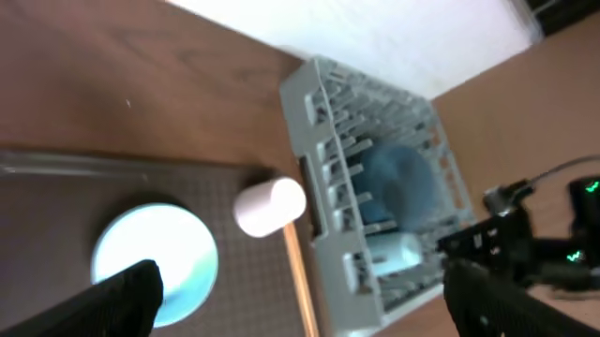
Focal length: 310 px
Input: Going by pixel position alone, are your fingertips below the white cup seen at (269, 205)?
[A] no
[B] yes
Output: [B]
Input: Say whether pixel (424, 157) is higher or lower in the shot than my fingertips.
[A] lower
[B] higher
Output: [B]
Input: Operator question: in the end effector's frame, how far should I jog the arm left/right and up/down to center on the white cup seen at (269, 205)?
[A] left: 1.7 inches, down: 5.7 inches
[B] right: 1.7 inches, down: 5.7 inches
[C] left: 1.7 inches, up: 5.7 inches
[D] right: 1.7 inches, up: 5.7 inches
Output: [A]
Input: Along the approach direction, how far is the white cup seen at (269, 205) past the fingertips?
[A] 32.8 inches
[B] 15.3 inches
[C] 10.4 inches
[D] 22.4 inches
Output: [C]
